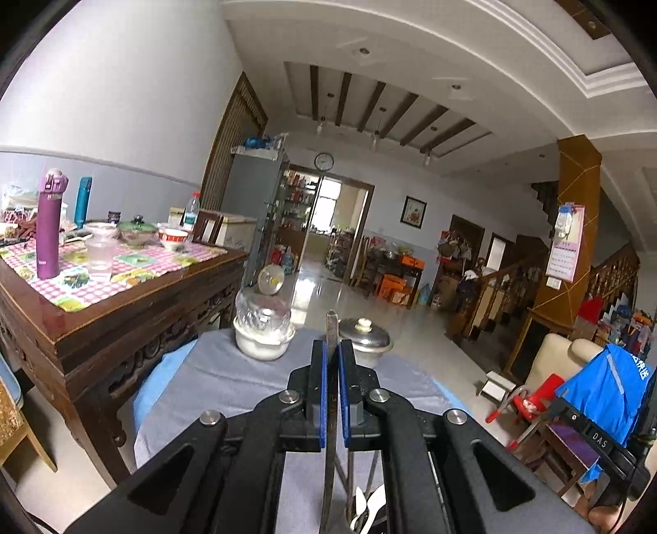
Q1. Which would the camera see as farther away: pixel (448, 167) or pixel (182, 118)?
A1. pixel (448, 167)

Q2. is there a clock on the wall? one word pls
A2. Yes

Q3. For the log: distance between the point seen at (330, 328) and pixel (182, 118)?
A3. about 2.26 meters

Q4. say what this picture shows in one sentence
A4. A wide-angle view of a home interior with a black gripper reaching over a cloth-covered table, next to a carved wooden table with bottles and bowls on it.

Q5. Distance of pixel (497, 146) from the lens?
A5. about 2.45 meters

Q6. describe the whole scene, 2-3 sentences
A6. A black two-jawed gripper with blue strips is in the foreground over a table covered in grey cloth, with a lidded pot and a white bowl on it. To the left is a carved dark wooden table with a colourful checked cloth, a purple bottle and some dishes. Behind are a tiled floor, an open doorway, a wooden staircase on the right and a white ceiling with dark beams.

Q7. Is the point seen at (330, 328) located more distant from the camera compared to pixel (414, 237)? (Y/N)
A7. N

